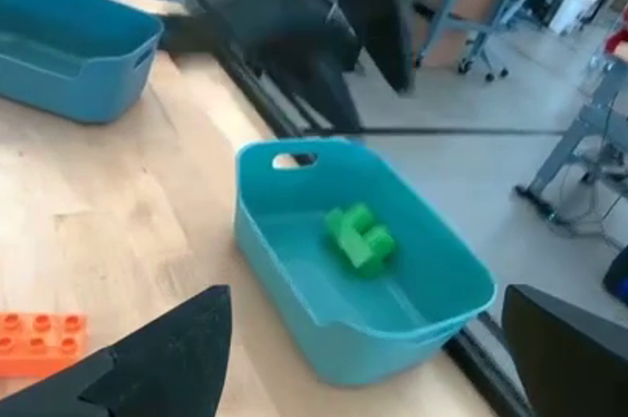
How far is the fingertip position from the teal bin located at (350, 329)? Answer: 7.4 inches
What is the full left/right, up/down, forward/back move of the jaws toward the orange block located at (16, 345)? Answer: Left by 7.0 inches, down by 4.2 inches and forward by 5.3 inches
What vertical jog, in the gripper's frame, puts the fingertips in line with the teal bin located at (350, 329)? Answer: Down by 4.2 inches
